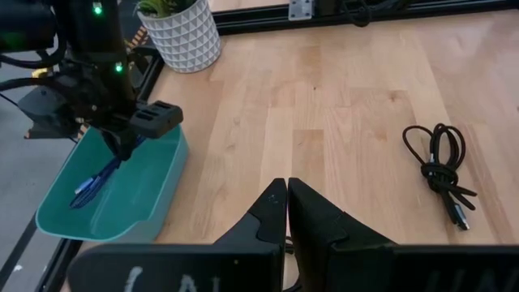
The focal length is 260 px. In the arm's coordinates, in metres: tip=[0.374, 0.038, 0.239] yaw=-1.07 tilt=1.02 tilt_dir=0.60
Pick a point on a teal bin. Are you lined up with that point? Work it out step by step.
Teal bin: pixel (123, 216)
Spot straight below the gripper: below the picture
Offset right in the picture ≈ -0.255 m
Offset up in the picture ≈ 0.105 m
Picture right, in the arm's axes = (cos(yaw), sin(yaw)) = (cos(-1.07), sin(-1.07)) = (0.480, -0.877)
Picture up, in the arm's axes = (-sin(yaw), cos(yaw)) = (0.877, 0.480)
Move = offset right * picture right + offset up * picture up = -0.255 * (0.480, -0.877) + 0.105 * (0.877, 0.480) = (-0.030, 0.274) m
Target = tip + move = (0.374, 0.038) + (-0.030, 0.274) = (0.344, 0.312) m
Distance to move = sqrt((-0.030)^2 + 0.274^2) = 0.276 m
Lined up (within 0.02 m)? 0.276 >= 0.02, so no
